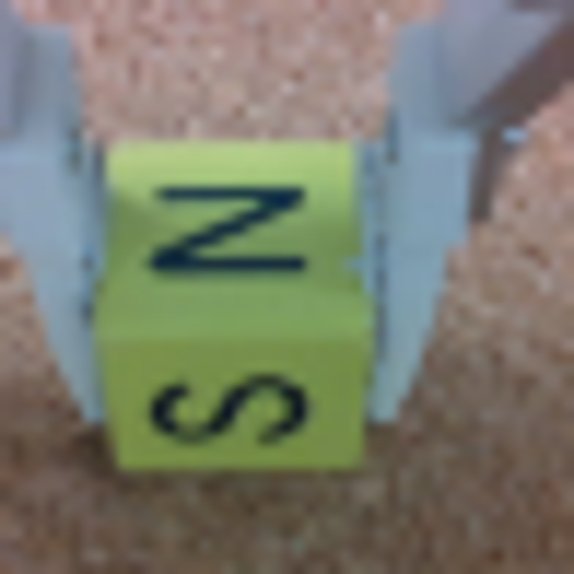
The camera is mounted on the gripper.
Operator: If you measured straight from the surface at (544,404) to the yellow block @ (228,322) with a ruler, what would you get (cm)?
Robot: 5.3
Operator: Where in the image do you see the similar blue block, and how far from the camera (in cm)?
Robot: Not visible.
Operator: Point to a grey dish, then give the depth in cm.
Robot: Not in view.
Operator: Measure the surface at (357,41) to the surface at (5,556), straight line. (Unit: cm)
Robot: 12.4
